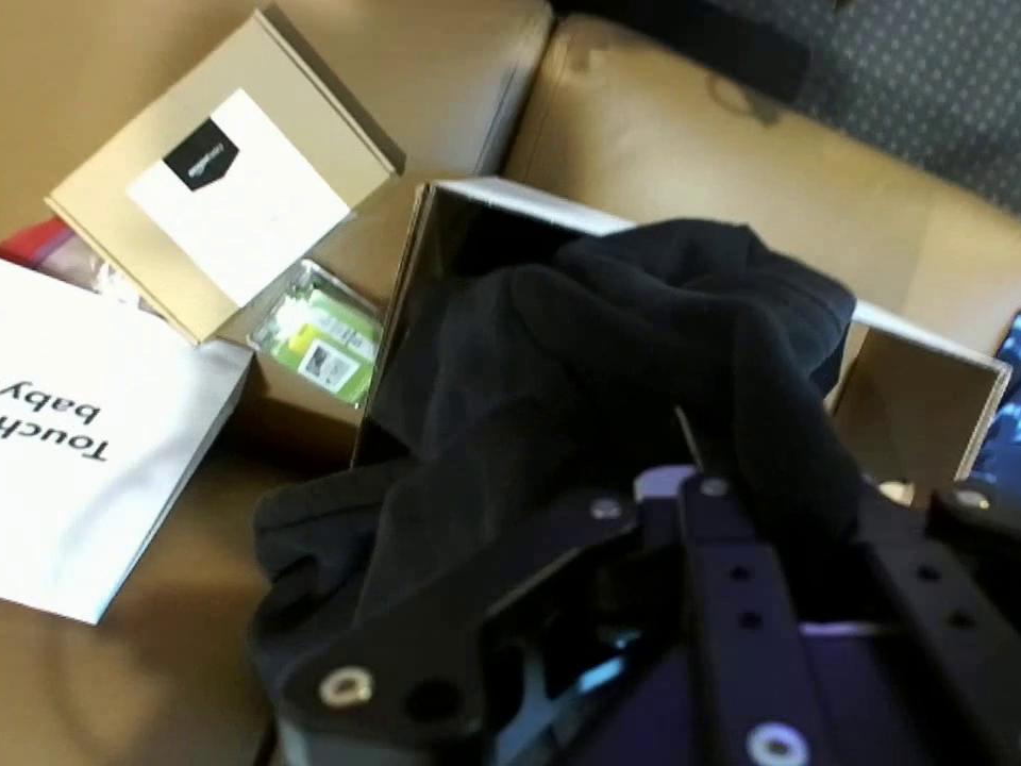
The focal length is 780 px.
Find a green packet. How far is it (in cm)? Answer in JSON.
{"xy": [317, 333], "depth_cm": 70.0}
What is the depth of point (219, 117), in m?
0.657
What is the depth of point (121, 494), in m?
0.552
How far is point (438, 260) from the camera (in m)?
0.551
